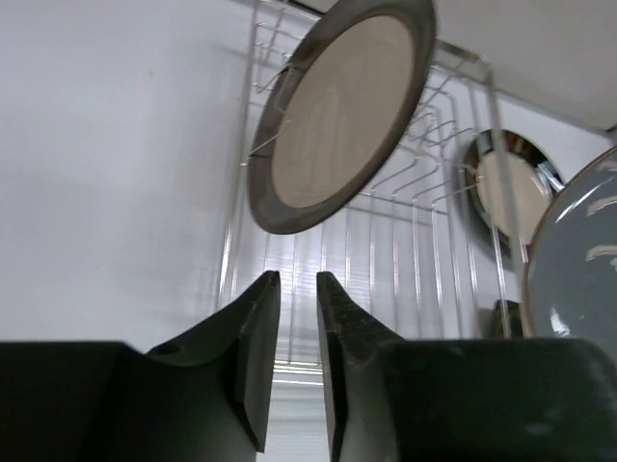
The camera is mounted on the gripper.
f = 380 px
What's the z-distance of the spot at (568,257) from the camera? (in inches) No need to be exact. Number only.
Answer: 10
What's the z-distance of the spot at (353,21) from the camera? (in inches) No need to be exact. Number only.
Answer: 12
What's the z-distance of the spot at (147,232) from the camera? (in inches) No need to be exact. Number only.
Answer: 14
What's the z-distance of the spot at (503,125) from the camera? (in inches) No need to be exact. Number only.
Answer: 25
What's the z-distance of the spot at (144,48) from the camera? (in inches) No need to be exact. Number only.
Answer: 16
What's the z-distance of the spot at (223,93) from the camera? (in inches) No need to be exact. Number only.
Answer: 17
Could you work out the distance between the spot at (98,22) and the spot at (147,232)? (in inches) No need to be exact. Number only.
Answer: 10
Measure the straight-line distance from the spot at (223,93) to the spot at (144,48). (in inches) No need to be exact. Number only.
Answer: 4
